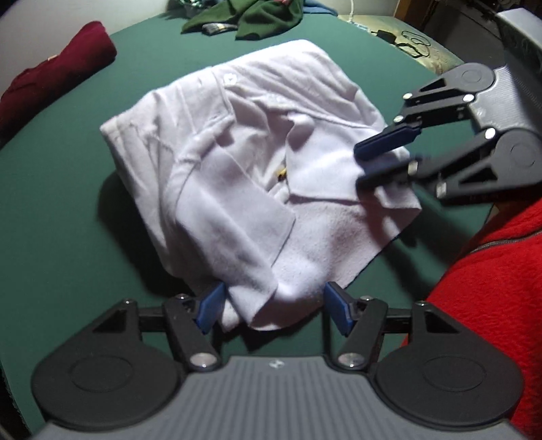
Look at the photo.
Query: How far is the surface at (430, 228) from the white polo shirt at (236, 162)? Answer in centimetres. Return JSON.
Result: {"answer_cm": 18.1}
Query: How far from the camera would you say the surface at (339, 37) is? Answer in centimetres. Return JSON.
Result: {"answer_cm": 37.6}
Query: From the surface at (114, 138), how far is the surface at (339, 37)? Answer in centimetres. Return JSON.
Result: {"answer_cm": 43.9}
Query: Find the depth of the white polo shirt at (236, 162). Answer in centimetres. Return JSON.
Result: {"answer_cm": 16.9}
